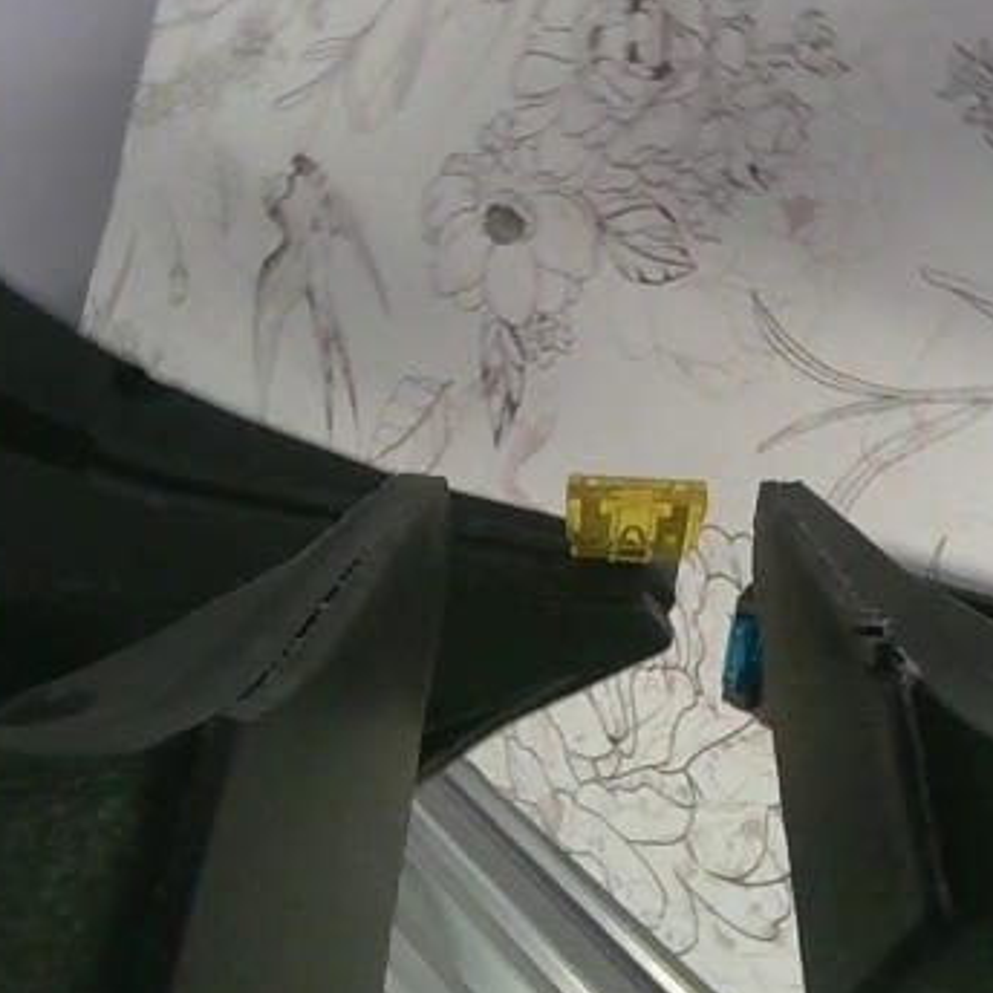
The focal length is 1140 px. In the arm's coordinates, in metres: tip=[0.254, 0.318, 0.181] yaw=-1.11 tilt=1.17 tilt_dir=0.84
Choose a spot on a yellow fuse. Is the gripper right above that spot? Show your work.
Yellow fuse: pixel (622, 518)
Where the gripper would land: (647, 506)
Offset right in the image ≈ -0.002 m
Offset up in the image ≈ -0.001 m
Image right, in the arm's axes = (cos(yaw), sin(yaw)) = (cos(-1.11), sin(-1.11)) = (0.445, -0.896)
Image up, in the arm's axes = (-sin(yaw), cos(yaw)) = (0.896, 0.445)
Move = offset right * image right + offset up * image up = -0.002 * (0.445, -0.896) + (-0.001) * (0.896, 0.445) = (-0.002, 0.001) m
Goal = tip + move = (0.254, 0.318) + (-0.002, 0.001) = (0.252, 0.319) m
Distance to move = sqrt((-0.002)^2 + 0.001^2) = 0.002 m
Lined up (within 0.02 m)? 0.002 < 0.02, so yes
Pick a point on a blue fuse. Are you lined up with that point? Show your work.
Blue fuse: pixel (743, 676)
Where the gripper would land: (647, 506)
Offset right in the image ≈ -0.075 m (as if seen from straight overhead; perspective puts the point's pixel right of the landing spot)
Offset up in the image ≈ -0.041 m
Image right, in the arm's axes = (cos(yaw), sin(yaw)) = (cos(-1.11), sin(-1.11)) = (0.445, -0.896)
Image up, in the arm's axes = (-sin(yaw), cos(yaw)) = (0.896, 0.445)
Move = offset right * image right + offset up * image up = -0.075 * (0.445, -0.896) + (-0.041) * (0.896, 0.445) = (-0.070, 0.049) m
Goal = tip + move = (0.254, 0.318) + (-0.070, 0.049) = (0.184, 0.367) m
Distance to move = sqrt((-0.070)^2 + 0.049^2) = 0.085 m
Lined up (within 0.02 m)? 0.085 >= 0.02, so no
